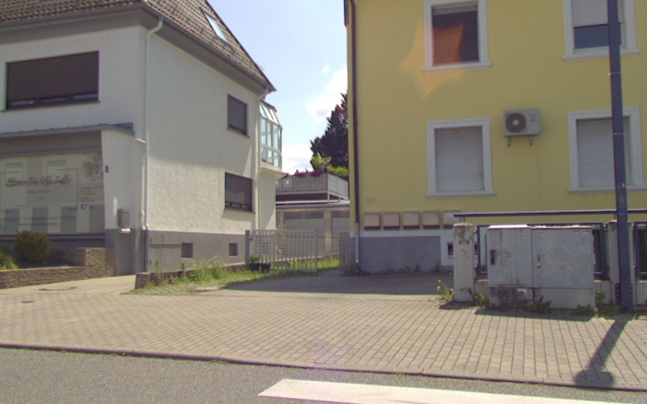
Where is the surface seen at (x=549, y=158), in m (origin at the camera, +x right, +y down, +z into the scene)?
(5.20, -0.98, 14.34)

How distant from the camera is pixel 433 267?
1479 centimetres

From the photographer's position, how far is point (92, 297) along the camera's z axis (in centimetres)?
1089

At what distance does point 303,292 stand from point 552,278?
14.4ft

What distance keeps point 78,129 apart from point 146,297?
7.63 m

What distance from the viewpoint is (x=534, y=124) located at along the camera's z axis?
14.0m

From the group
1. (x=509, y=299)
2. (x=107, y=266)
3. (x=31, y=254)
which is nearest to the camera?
(x=509, y=299)

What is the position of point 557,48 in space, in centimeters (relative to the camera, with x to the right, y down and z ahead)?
(545, -348, 1447)

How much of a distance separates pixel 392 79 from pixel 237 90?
10.1 m

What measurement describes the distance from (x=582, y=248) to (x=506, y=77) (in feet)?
23.5

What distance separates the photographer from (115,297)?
1061 cm

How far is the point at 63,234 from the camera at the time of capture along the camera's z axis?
17.1 metres

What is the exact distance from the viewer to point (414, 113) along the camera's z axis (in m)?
15.2

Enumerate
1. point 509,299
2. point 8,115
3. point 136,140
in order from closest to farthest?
point 509,299 < point 136,140 < point 8,115

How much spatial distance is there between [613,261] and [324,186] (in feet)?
103

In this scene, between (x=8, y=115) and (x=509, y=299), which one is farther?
(x=8, y=115)

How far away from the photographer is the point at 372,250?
49.8 feet

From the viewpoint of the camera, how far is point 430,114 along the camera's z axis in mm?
15101

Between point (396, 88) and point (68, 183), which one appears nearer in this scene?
point (396, 88)

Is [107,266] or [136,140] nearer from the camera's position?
[107,266]

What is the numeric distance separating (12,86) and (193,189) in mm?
6353

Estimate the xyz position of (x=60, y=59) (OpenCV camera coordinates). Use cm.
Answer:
(-798, -421, 1835)

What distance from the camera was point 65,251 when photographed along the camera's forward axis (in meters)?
15.3
